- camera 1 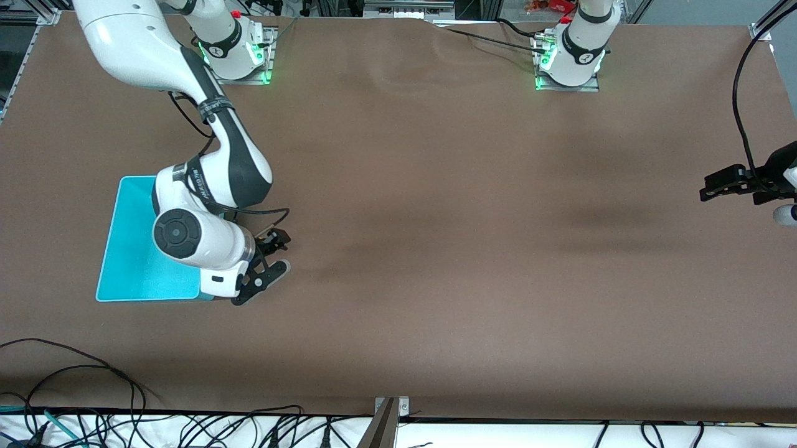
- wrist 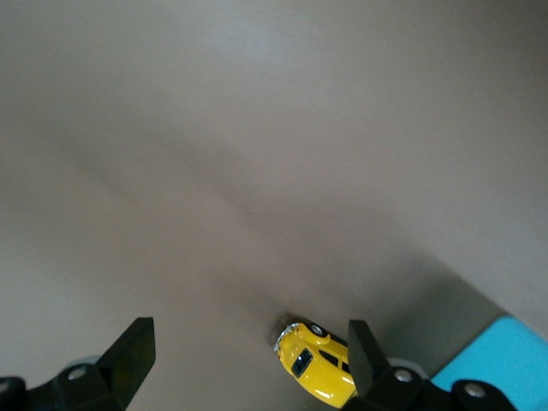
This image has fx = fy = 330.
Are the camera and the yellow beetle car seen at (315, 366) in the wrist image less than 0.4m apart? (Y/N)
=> Y
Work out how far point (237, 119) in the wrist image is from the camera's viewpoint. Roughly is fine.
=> In camera coordinates, point (237, 119) in the wrist image has a depth of 0.26m.
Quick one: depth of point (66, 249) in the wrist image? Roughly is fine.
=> The camera's distance to point (66, 249) in the wrist image comes out to 0.30m.
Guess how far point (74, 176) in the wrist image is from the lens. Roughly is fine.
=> Point (74, 176) in the wrist image appears at a camera distance of 0.28m.
